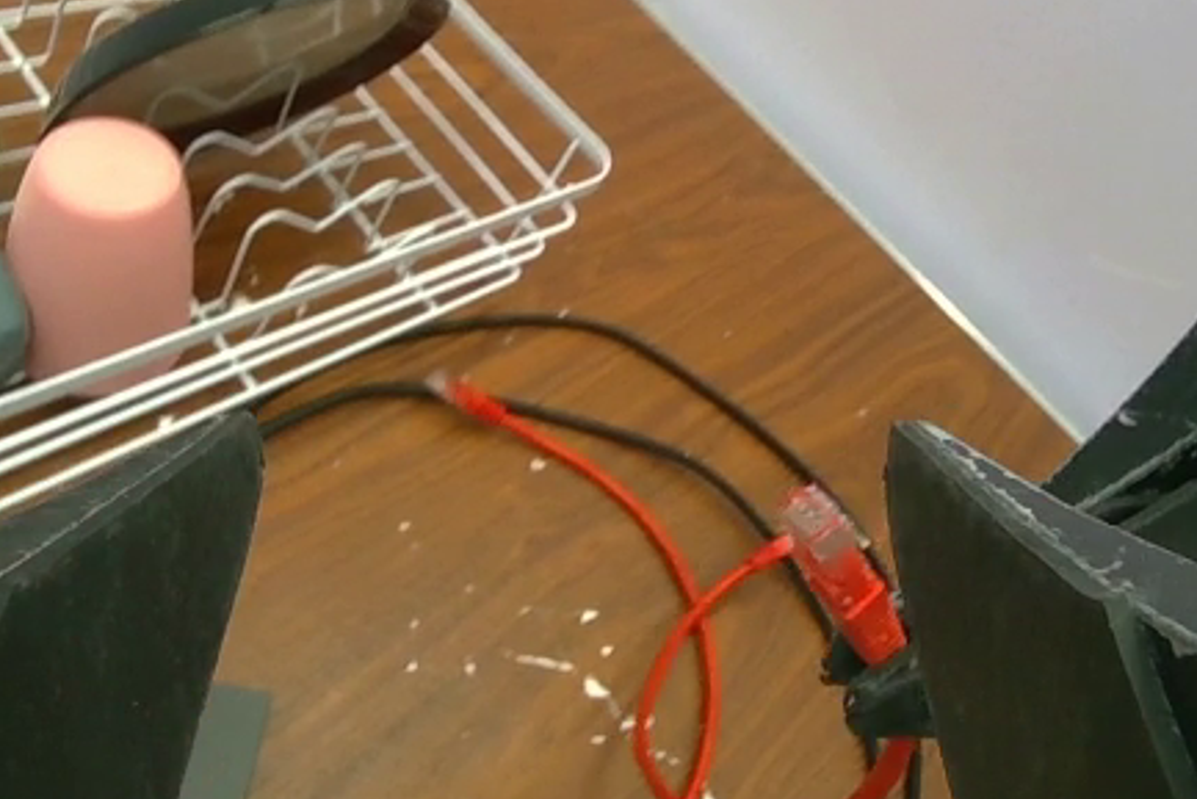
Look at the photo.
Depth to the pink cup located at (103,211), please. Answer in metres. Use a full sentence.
The pink cup located at (103,211) is at a depth of 0.404 metres.
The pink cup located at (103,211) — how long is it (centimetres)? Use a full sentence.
A ruler laid along the pink cup located at (103,211) would read about 9.7 centimetres.
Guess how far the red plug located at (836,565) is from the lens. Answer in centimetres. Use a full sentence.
The estimated depth of the red plug located at (836,565) from the camera is 18.8 centimetres.
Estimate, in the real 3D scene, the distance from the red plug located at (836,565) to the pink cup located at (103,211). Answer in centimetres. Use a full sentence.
The real-world distance between the red plug located at (836,565) and the pink cup located at (103,211) is approximately 32.7 centimetres.
